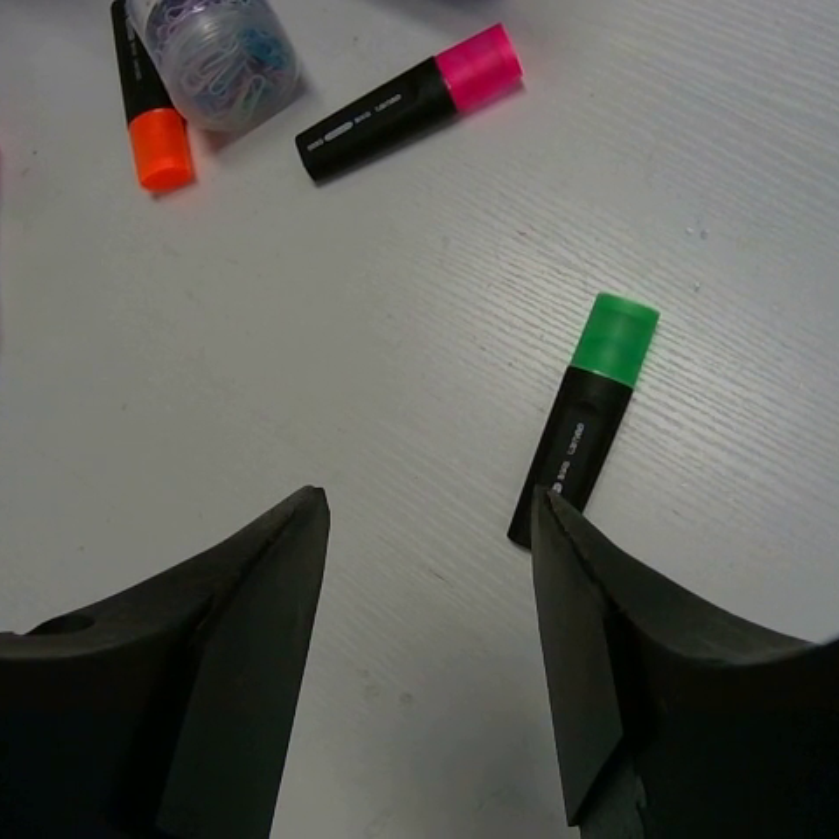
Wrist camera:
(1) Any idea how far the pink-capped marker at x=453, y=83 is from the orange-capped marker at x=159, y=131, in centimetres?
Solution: Looks like 14.3 centimetres.
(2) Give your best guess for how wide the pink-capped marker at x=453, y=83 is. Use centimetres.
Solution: 2.7 centimetres
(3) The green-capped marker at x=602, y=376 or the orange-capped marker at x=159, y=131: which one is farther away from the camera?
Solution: The orange-capped marker sits farther back.
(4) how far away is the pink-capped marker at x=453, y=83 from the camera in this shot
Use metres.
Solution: It's about 0.291 metres away.
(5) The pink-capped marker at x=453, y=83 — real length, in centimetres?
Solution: It comes to about 10.3 centimetres.
